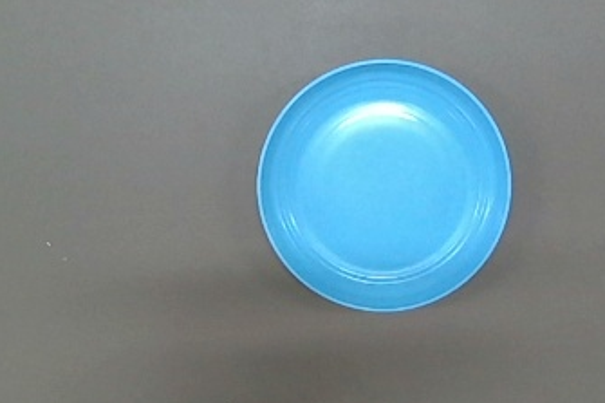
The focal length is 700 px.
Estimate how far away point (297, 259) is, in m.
0.557
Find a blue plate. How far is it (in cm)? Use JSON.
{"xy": [385, 176], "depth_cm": 56.3}
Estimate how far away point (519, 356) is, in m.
0.589
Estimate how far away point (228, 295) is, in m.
0.580
